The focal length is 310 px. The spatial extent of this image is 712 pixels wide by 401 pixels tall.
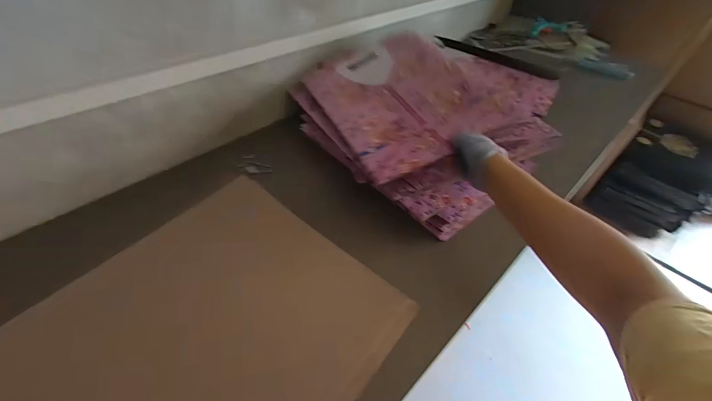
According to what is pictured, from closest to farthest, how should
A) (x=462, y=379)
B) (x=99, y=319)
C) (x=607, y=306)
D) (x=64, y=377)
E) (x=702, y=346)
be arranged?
(x=702, y=346) → (x=607, y=306) → (x=64, y=377) → (x=99, y=319) → (x=462, y=379)

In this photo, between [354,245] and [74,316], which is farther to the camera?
[354,245]

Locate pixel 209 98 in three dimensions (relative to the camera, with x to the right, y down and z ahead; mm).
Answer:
(-290, -203, 621)

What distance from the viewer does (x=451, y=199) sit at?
52.8cm

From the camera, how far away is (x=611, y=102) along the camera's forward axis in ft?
2.65

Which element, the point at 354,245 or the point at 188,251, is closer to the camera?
the point at 188,251

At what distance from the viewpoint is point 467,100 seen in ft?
1.84

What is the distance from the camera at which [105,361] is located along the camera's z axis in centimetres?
45.1

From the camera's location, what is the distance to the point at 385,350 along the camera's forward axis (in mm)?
403

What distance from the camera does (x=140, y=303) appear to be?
50.6 centimetres

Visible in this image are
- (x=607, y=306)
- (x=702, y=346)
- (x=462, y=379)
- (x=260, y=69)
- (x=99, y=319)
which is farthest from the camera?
(x=260, y=69)

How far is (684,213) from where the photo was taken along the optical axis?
129.7cm

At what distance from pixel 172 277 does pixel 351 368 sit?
1.192 ft

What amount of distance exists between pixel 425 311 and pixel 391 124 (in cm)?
35.4

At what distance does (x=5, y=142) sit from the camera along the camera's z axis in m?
0.43

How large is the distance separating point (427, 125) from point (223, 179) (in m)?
0.42

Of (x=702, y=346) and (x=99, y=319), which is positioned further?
(x=99, y=319)

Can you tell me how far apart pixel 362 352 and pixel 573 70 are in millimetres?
1089

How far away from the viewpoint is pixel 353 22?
2.583 feet

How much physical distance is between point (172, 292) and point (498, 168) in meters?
0.56

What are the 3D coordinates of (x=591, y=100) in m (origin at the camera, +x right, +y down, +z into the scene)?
(0.645, -0.274, 0.856)

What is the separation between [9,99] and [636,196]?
6.373ft

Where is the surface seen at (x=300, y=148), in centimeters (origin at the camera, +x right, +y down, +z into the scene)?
(-12.2, -11.6, 69.2)
